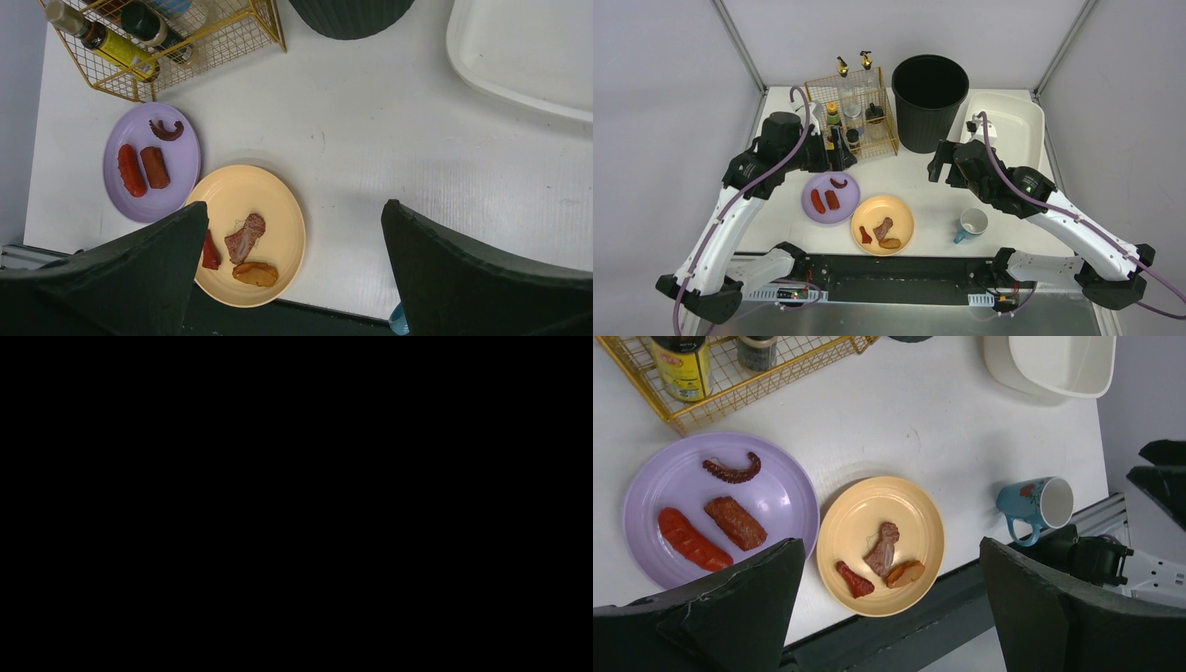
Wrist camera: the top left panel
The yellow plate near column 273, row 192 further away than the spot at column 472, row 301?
Yes
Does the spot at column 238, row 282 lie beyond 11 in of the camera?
Yes
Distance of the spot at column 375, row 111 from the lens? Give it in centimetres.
It's about 40.4 cm away.
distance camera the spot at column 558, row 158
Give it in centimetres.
Maybe 33.7 cm.
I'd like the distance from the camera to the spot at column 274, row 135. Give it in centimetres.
I'd say 44.8 cm.
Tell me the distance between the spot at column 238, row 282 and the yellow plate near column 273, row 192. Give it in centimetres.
14.2 cm
